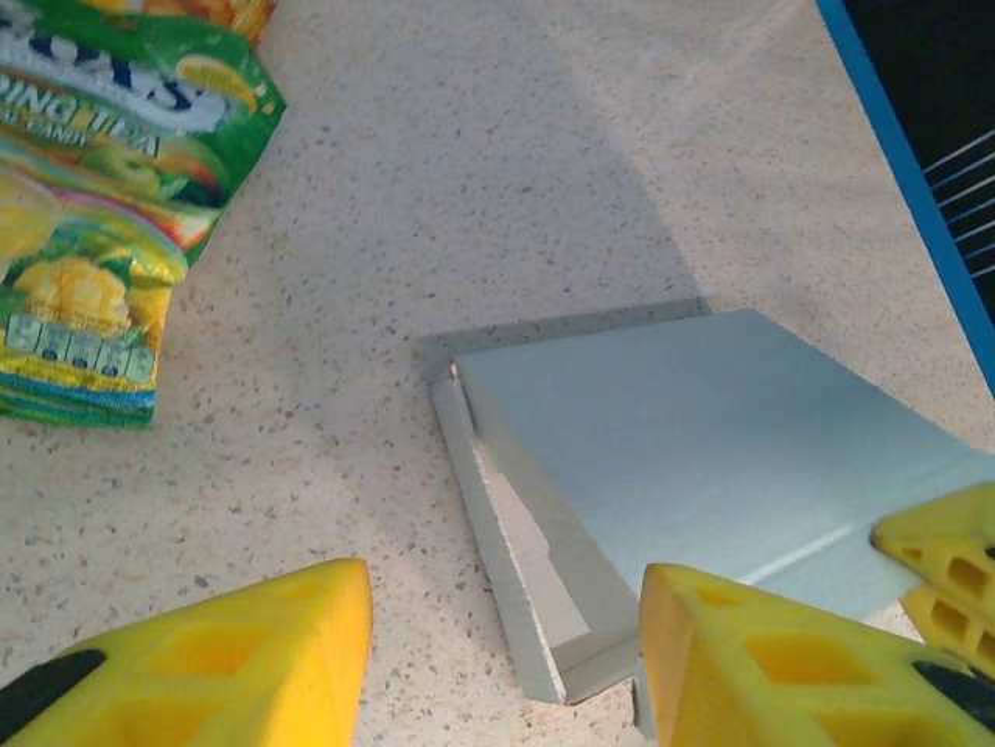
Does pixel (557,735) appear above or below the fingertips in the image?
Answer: Below.
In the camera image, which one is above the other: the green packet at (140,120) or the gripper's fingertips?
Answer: The green packet at (140,120).
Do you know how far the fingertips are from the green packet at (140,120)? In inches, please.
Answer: About 8.6 in.
